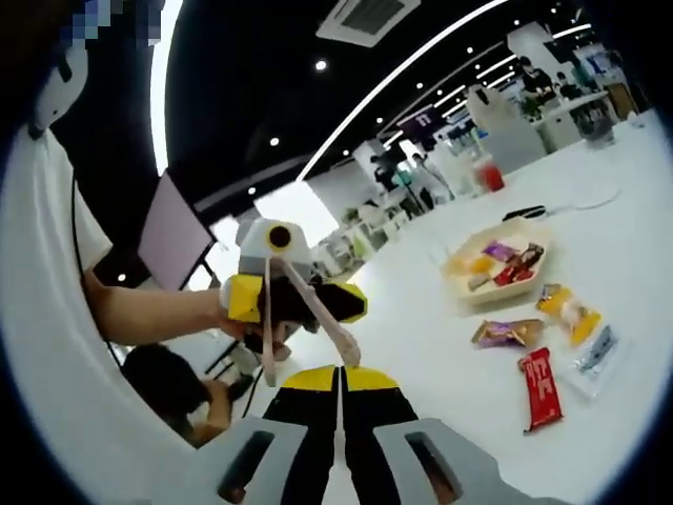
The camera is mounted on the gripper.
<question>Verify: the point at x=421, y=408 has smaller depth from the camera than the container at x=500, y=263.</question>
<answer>Yes.</answer>
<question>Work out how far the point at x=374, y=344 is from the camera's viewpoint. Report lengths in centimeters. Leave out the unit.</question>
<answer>37.4</answer>
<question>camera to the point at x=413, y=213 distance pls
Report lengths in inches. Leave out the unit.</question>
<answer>155.0</answer>
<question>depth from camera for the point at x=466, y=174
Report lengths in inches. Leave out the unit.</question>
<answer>27.4</answer>
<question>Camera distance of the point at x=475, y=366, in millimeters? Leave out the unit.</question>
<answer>194</answer>
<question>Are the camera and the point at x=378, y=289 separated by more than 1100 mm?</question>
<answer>No.</answer>
